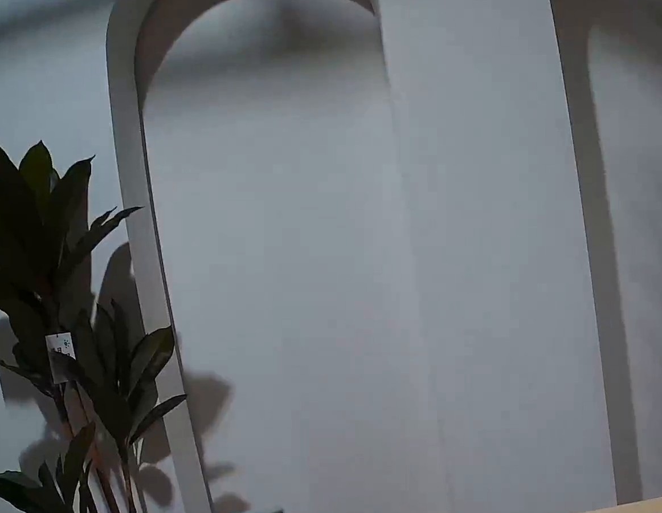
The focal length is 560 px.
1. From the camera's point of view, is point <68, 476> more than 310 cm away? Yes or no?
No.
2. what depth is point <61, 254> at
Around 158.0 cm.
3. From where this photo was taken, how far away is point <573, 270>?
Around 152.7 cm.
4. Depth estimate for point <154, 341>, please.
Around 158.5 cm.
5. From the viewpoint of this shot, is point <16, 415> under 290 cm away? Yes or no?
Yes.
